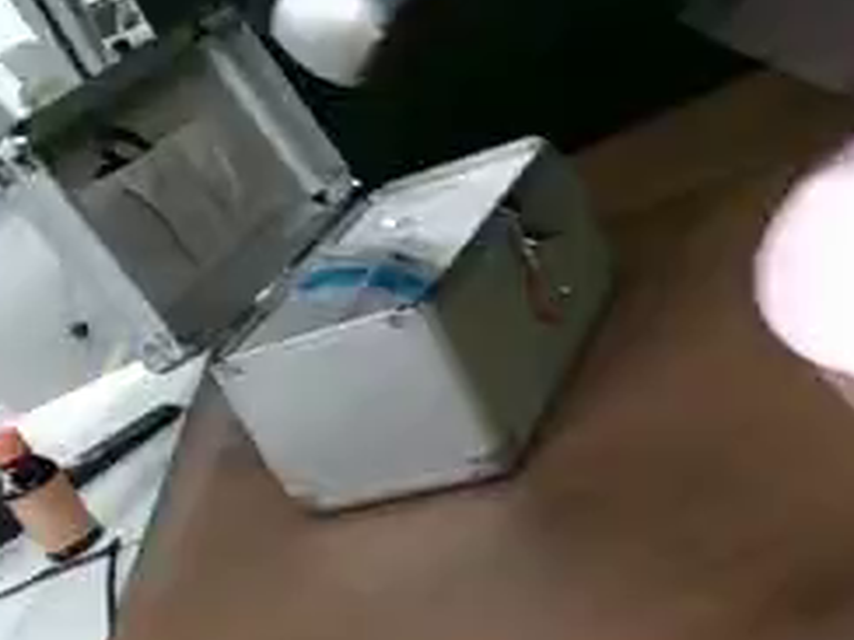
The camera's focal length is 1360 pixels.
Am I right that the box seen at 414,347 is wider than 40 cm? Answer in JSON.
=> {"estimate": false}
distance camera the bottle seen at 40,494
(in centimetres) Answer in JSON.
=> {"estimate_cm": 96.7}
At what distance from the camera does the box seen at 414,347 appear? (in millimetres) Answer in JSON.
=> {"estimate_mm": 756}
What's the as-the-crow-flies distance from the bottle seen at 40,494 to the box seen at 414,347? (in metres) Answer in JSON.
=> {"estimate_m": 0.377}
